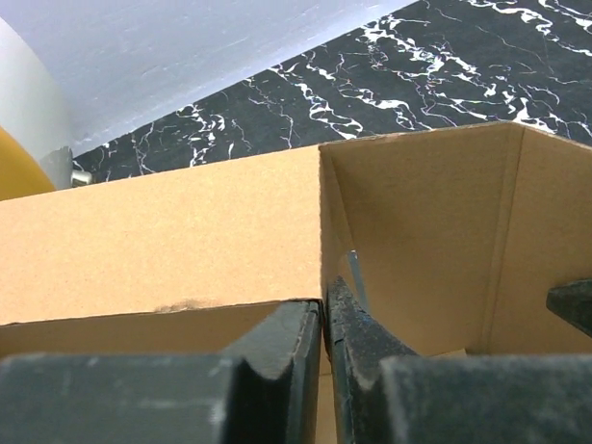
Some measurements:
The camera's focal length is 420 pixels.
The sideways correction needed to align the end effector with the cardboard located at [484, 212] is 6.1 cm to the right.
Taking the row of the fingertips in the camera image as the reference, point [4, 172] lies above it.
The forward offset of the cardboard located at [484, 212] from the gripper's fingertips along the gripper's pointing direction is 2.7 cm.
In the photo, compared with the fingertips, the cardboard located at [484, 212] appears higher.
